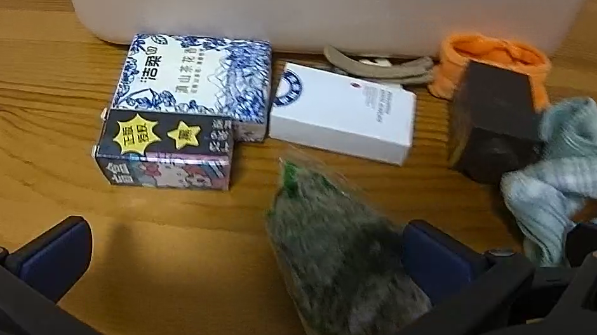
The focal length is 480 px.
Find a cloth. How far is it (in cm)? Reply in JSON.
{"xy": [577, 169], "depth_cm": 15.1}
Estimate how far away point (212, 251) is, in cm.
17.3
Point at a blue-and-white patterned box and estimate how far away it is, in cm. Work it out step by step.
Pixel: (171, 74)
Edge pixels: (119, 80), (269, 92)
Span in the image = sqrt((269 - 119)^2 + (92 - 80)^2) = 150 px
Physical span: about 6.4 cm
Distance = focal length * physical span / span in the image = 480 * 6.4 / 150 = 20.5 cm
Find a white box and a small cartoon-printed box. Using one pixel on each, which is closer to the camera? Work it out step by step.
White box: at (330, 111), depth: about 19.8 cm
Small cartoon-printed box: at (147, 148), depth: about 17.4 cm
Depths: 17.4 < 19.8
Closer: small cartoon-printed box
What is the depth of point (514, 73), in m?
0.192
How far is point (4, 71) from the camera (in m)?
0.232
